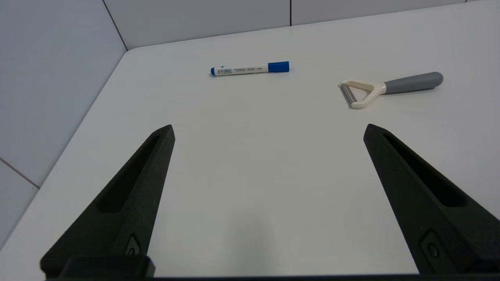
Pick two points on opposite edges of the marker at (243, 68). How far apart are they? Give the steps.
Actual span ~ 14.6 cm
Endpoints: (210, 71), (289, 66)
Apparent span = sqrt((289 - 210)**2 + (71 - 66)**2) = 79 px
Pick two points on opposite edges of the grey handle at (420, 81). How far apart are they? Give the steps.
Actual span ~ 8.2 cm
Endpoints: (386, 87), (443, 78)
Apparent span = sqrt((443 - 386)**2 + (87 - 78)**2) = 58 px
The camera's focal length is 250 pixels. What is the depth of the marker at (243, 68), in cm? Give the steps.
Depth = focal length * actual span / apparent span = 250 * 14.6 / 79 = 46.2 cm
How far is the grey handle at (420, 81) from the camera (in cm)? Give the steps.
Depth = focal length * actual span / apparent span = 250 * 8.2 / 58 = 35.3 cm
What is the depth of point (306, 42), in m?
0.536
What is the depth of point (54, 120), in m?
0.376
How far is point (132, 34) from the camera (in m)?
0.597
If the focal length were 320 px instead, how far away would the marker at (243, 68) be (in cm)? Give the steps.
Depth = focal length * actual span / apparent span = 320 * 14.6 / 79 = 59.1 cm
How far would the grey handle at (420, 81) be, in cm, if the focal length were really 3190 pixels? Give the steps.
Depth = focal length * actual span / apparent span = 3190 * 8.2 / 58 = 451.0 cm
